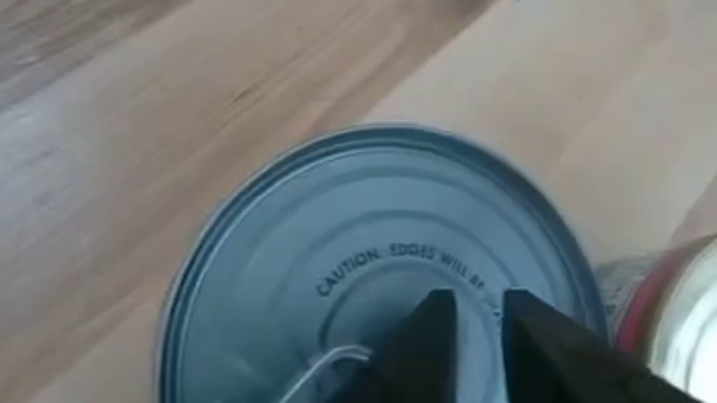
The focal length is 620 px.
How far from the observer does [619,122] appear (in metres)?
0.18

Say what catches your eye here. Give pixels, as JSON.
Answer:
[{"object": "pull ring", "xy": [290, 396]}]

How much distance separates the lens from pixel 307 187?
0.12m

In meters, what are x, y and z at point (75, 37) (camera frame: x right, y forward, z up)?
(-0.058, 0.134, 0.034)

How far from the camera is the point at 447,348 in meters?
0.08

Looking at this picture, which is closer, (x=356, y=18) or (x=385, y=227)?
(x=385, y=227)

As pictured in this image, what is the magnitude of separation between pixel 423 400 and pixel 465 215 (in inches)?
2.70

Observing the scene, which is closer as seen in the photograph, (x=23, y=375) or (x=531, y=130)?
(x=23, y=375)

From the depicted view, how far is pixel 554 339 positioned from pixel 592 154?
0.362 ft

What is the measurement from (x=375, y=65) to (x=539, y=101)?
0.167 ft

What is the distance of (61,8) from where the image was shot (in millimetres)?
134

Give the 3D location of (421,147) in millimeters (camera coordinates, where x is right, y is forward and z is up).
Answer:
(14, 132, 12)

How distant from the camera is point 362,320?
4.67 inches

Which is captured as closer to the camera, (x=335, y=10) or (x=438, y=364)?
(x=438, y=364)

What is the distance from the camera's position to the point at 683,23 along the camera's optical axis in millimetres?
205

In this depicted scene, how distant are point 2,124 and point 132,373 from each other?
54mm

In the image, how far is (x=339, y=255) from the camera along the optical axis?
0.401 feet

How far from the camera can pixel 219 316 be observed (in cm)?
11.5
